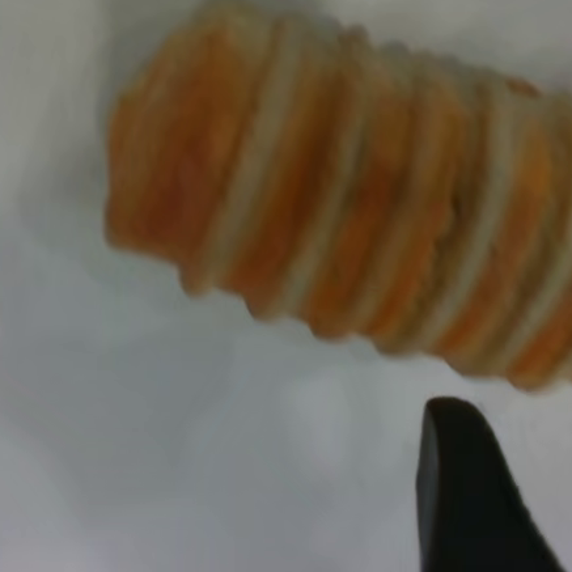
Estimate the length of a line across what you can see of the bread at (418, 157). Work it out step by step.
Real size ≈ 7.0 cm
Edge pixels: (364, 336), (449, 57)
Size in the image = √((449 − 364)² + (336 − 57)²) = 292 px
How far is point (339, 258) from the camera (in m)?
0.164
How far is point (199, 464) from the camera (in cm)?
22.8
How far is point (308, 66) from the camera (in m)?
0.158
